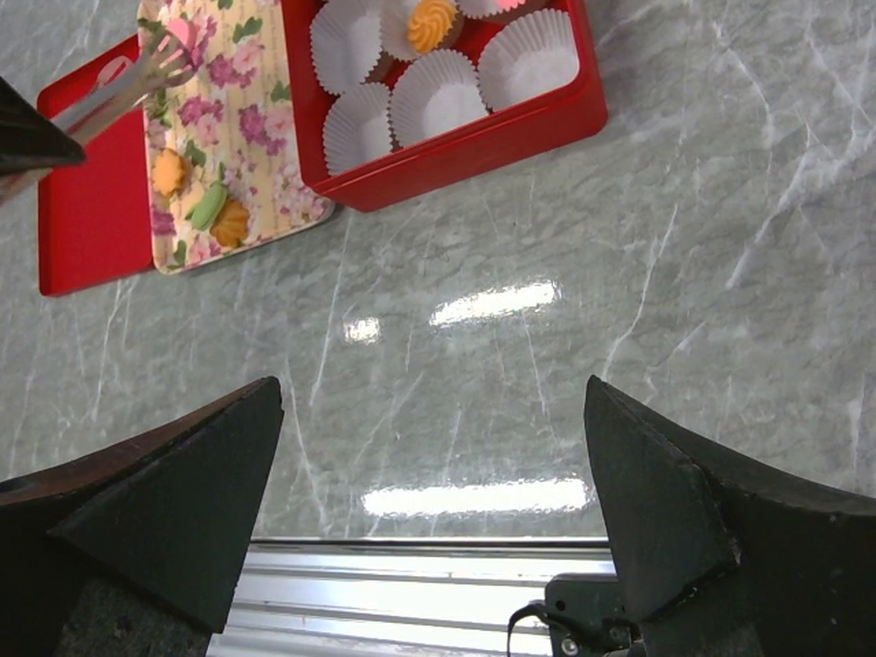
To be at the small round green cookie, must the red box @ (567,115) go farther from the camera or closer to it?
farther
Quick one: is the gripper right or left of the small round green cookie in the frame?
right
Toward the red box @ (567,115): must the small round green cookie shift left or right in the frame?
right
